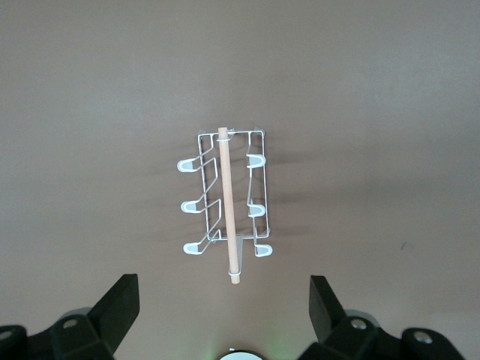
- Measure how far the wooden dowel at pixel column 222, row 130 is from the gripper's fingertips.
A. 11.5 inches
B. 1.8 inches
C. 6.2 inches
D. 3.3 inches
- A
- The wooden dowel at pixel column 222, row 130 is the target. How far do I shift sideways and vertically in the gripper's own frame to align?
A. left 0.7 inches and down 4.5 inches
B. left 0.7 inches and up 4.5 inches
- B
